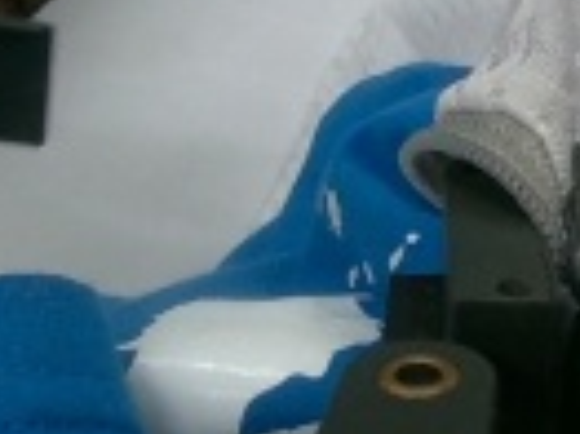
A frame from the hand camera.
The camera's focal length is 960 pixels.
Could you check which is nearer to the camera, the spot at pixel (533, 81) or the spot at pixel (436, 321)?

The spot at pixel (436, 321).

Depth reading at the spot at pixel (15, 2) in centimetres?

About 35.1 cm.

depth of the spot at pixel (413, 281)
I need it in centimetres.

About 9.6 cm.

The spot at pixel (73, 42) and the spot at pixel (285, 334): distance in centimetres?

About 23.7 cm.

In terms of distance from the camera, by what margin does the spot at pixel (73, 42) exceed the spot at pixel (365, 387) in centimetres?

About 26.9 cm.

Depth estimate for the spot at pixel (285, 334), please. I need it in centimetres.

About 12.7 cm.

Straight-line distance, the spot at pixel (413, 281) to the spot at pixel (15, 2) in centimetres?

About 28.7 cm.

